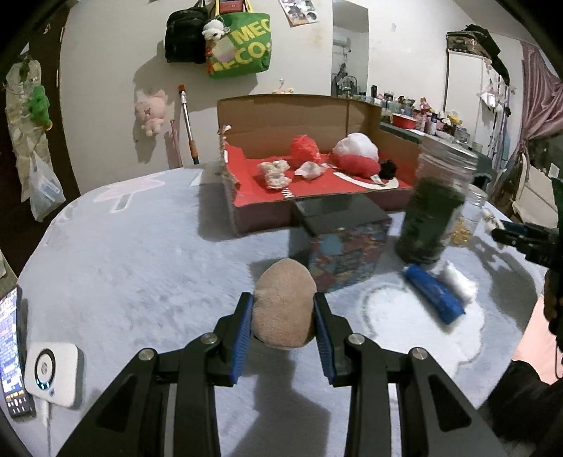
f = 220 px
The depth of point (277, 355) is 129 millimeters.
The depth of point (346, 367) is 67 millimeters.
The depth of point (462, 198) is 137 millimeters.
The depth of point (321, 130) is 422 millimeters.
The depth of point (143, 261) is 191 millimeters.
